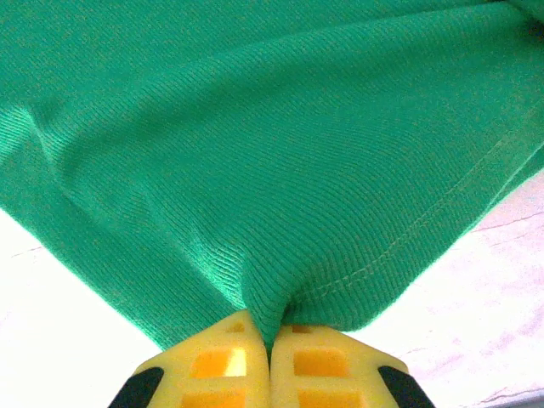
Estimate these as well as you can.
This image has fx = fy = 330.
If I'm looking through this camera, how far away is point [488, 320]?
A) 13.9 inches
B) 6.5 inches
Answer: B
What depth would a depth sensor at the camera report for point [393, 80]?
A) 22.5 inches
B) 46.8 inches
C) 10.8 inches
D) 5.2 inches
Answer: D
Of the two, point [507, 234] and point [435, 176], which is closest to the camera?
A) point [507, 234]
B) point [435, 176]
Answer: B
